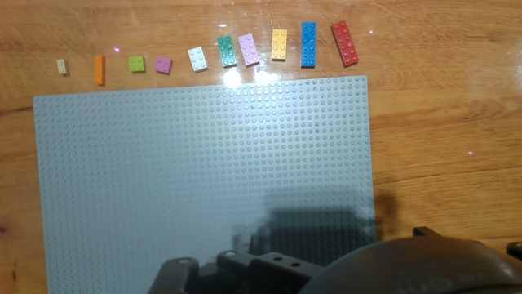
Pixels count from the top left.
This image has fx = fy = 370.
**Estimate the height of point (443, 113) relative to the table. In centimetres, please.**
0.0

